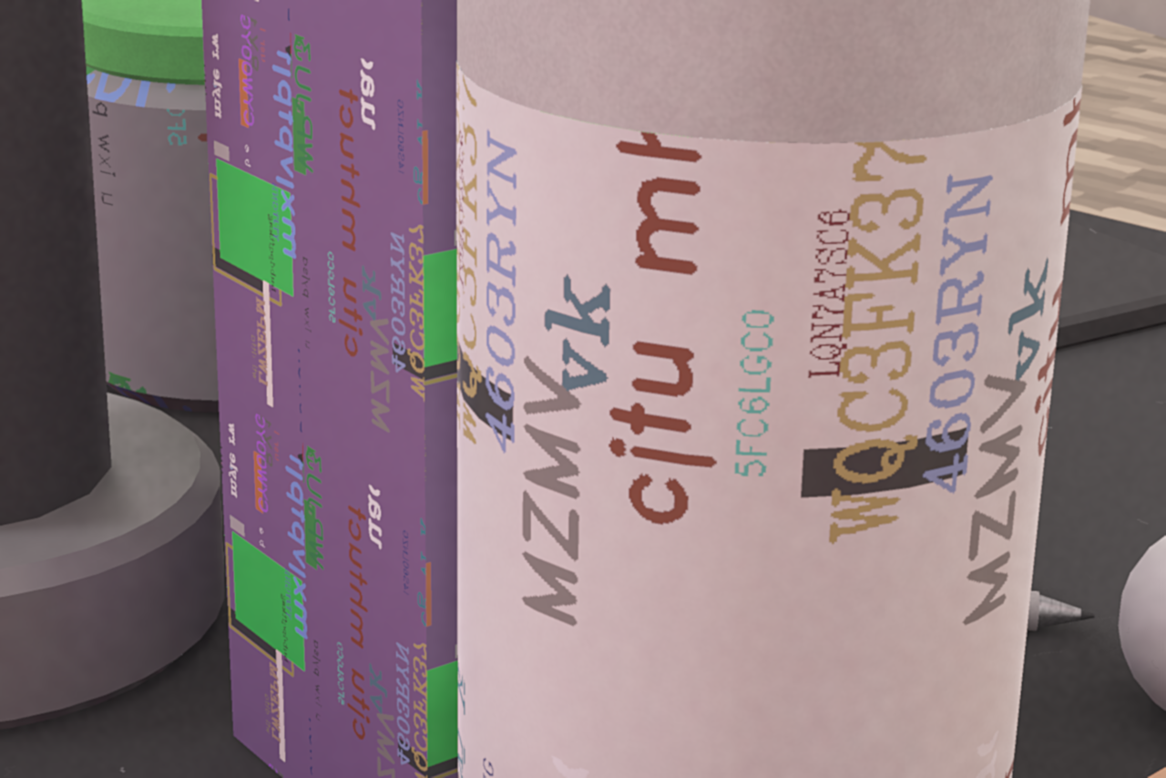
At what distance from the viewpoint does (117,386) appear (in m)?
0.603

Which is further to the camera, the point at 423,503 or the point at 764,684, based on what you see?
the point at 423,503

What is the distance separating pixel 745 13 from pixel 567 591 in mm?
86

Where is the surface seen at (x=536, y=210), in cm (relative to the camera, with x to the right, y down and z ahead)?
(-0.6, -2.3, 29.5)

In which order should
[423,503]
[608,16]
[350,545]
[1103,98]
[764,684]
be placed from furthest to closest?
[1103,98], [350,545], [423,503], [764,684], [608,16]

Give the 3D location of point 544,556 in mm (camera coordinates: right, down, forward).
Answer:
(-5, 23, 312)

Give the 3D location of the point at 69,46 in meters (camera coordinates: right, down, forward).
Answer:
(-0.100, -0.067, 0.438)

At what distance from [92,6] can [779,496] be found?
1.134 ft

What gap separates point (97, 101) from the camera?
574 mm

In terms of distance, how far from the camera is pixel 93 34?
0.574m

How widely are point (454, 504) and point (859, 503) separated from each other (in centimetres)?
9.0

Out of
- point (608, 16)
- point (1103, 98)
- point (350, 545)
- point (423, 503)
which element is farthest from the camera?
point (1103, 98)

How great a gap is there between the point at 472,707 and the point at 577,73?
0.105 metres

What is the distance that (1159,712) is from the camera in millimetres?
460

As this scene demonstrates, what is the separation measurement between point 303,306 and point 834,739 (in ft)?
0.415

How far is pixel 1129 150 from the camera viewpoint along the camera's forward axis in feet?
10.919

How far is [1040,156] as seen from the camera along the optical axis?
295 millimetres

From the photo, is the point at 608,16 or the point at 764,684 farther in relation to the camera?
the point at 764,684

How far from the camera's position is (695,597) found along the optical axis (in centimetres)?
30.2

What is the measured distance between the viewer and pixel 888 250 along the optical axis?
28.5 centimetres

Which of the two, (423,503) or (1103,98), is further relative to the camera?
(1103,98)

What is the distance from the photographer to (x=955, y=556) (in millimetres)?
308
